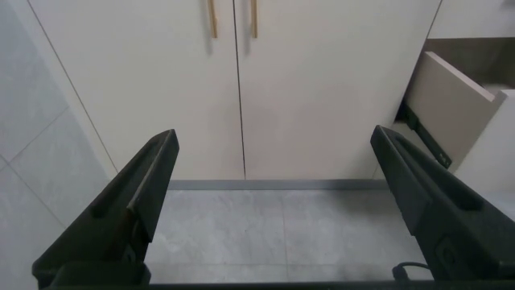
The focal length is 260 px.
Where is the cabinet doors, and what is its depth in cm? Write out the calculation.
Pixel: (243, 71)
Edges: (240, 89), (404, 89)
Apparent size = 404 - 240 = 164 px
True size ≈ 41.0 cm
Depth = focal length × true size / apparent size = 260 × 41.0 / 164 = 65.0 cm
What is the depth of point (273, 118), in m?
0.702
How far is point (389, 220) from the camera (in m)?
0.872
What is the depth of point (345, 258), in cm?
78.5
